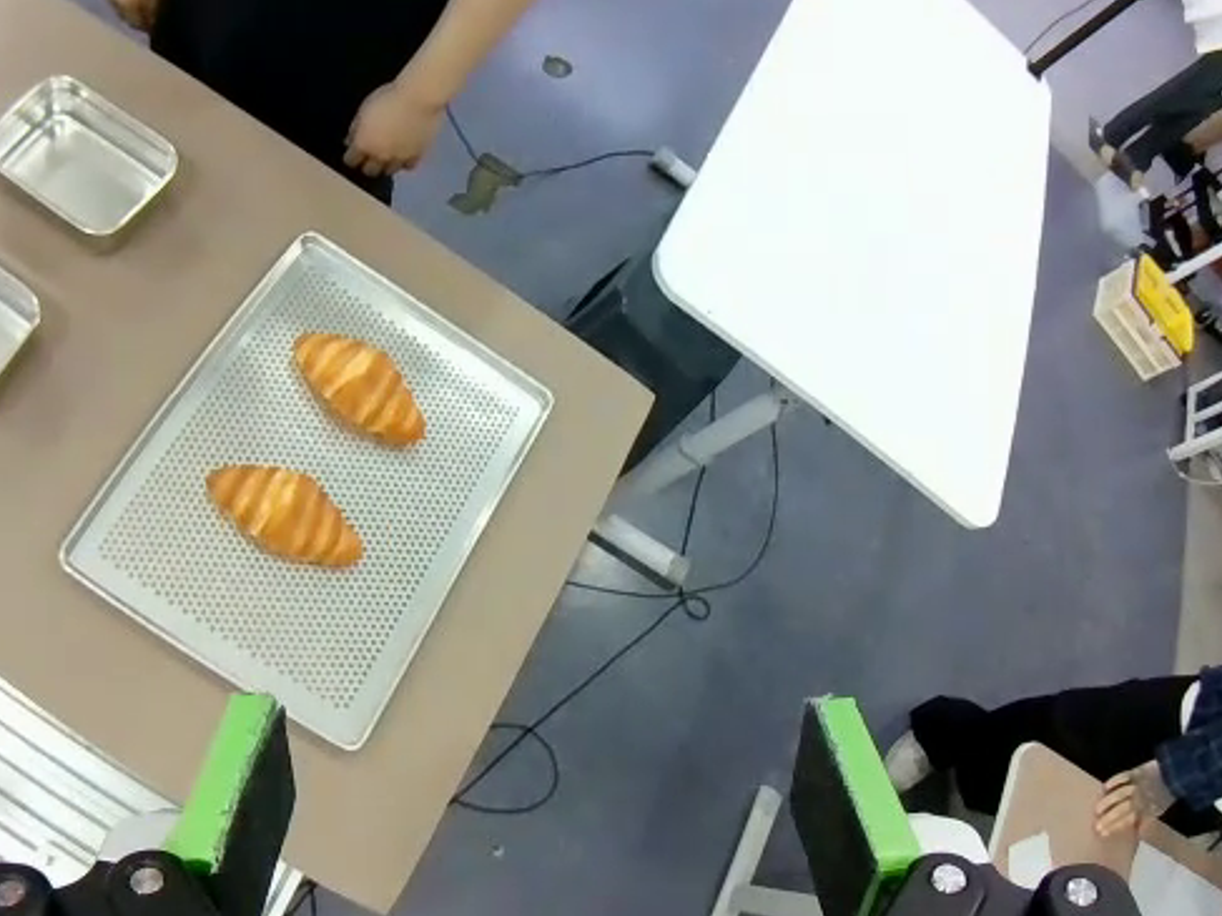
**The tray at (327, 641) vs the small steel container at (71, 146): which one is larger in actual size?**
the tray

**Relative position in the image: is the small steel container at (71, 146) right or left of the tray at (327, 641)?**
left

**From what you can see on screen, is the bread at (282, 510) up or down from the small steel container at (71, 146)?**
down

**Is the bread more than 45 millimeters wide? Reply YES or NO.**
YES

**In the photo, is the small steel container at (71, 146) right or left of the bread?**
left

